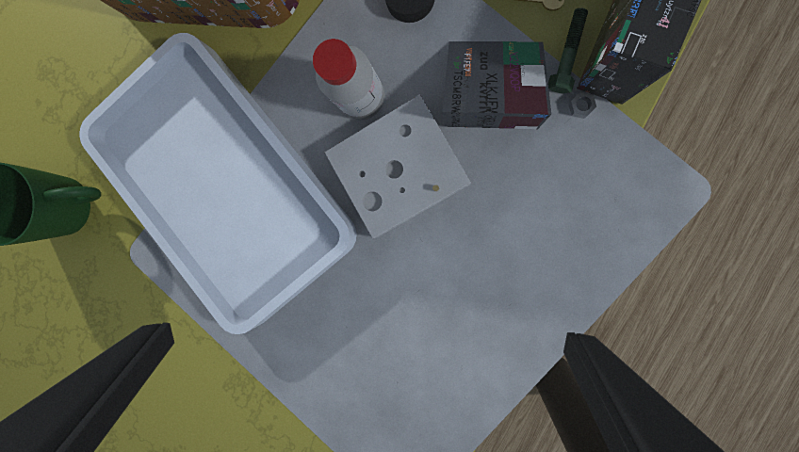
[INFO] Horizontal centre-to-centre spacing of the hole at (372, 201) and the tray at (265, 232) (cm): 15.3
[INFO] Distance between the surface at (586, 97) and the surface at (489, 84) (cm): 9.0
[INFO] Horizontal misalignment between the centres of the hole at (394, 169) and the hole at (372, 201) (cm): 3.4
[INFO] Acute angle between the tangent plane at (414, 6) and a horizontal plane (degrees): 1
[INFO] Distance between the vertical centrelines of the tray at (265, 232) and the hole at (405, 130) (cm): 18.7
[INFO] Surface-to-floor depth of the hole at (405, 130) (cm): 0.5
